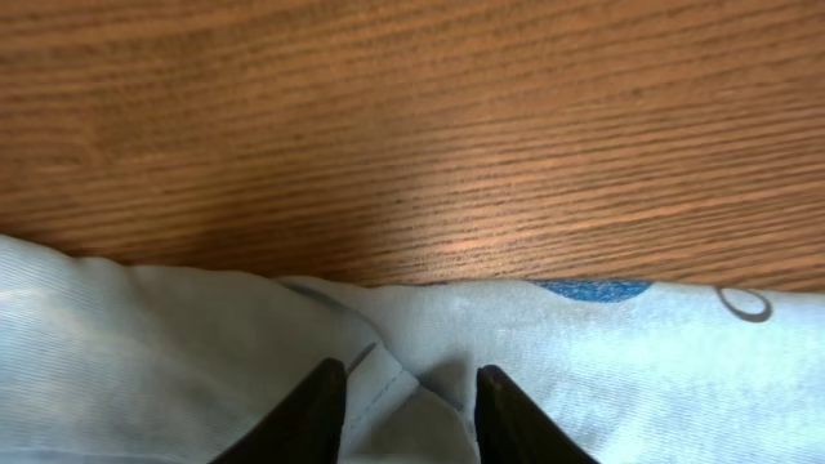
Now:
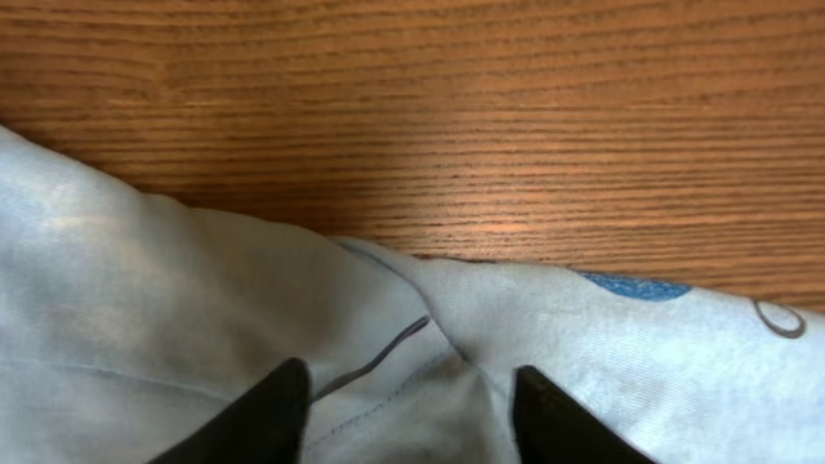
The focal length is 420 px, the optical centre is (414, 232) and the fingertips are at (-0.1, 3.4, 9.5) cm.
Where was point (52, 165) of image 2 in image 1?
out of view
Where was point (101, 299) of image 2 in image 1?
[37, 374]
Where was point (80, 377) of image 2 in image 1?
[19, 460]
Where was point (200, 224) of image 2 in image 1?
[137, 283]
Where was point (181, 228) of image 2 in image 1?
[117, 289]
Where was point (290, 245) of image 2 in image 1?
[233, 293]
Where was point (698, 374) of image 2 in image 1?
[670, 371]
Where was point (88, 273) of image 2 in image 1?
[21, 349]
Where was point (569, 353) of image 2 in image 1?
[533, 367]
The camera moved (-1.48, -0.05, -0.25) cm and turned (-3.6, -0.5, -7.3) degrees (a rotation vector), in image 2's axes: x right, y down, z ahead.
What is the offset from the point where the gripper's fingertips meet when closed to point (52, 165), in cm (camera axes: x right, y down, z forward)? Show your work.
Match in image 1: out of view, so can't triangulate
Depth by eye ≈ 11.1 cm
Right of the camera = (x - centre x) * depth / focal length = (52 - 414) * 11.1 / 420 = -9.6 cm
Down from the camera = (y - centre y) * depth / focal length = (165 - 232) * 11.1 / 420 = -1.8 cm
From the fingertips = (right, down, depth) - fingertips = (-9.6, -1.8, 11.1) - (-0.1, 3.4, 9.5) = (-9.5, -5.2, 1.6) cm
Between the fingers? no
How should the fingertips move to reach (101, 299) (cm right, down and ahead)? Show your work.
Match in image 1: (37, 374)
Lens distortion: small
Corrected for the turn = (37, 374) rotated by (3.6, 0.5, 7.3) degrees = (36, 297)
Disparity in x = 36 - 101 = -65 px
Pixels from centre = 36 - 414 = -378 px
Depth = (focal length * move right - pixels from centre * move ahead) / disparity = (420 * (-1.48) - (-378) * (-0.25)) / (-65) = (-621.6 - 94.5) / (-65) = -716.1 / (-65) = 11.0 cm
Right of the camera = (x - centre x) * depth / focal length = (101 - 414) * 11.0 / 420 = -8.2 cm
Down from the camera = (y - centre y) * depth / focal length = (299 - 232) * 11.0 / 420 = 1.8 cm
From the fingertips = (right, down, depth) - fingertips = (-8.2, 1.8, 11.0) - (-0.1, 3.4, 9.5) = (-8.1, -1.6, 1.5) cm
Between the fingers? no
